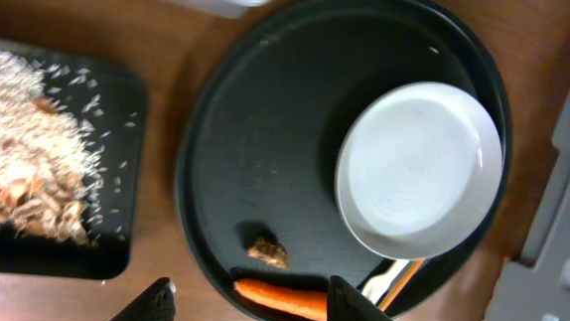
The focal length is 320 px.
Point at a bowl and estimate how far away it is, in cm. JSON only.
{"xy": [418, 168], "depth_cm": 35.4}
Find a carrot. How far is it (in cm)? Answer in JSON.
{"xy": [304, 303], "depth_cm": 34.5}
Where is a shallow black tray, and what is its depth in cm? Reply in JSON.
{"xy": [335, 51], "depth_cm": 30.7}
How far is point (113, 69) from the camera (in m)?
0.278
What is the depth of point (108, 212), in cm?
30.7
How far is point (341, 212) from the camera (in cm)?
33.3
